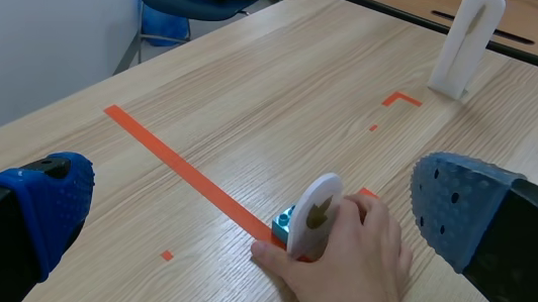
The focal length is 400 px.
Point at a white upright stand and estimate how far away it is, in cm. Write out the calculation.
Location: (466, 40)
Opposite edges: (449, 32), (485, 49)
Size in pixels = sqrt((485 - 449)**2 + (49 - 32)**2) = 40 px
Real size ~ 4.7 cm
Distance = focal length * real size / size in pixels = 400 * 4.7 / 40 = 47.0 cm
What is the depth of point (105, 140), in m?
0.486
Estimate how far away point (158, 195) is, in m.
0.425
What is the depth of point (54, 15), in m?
1.206
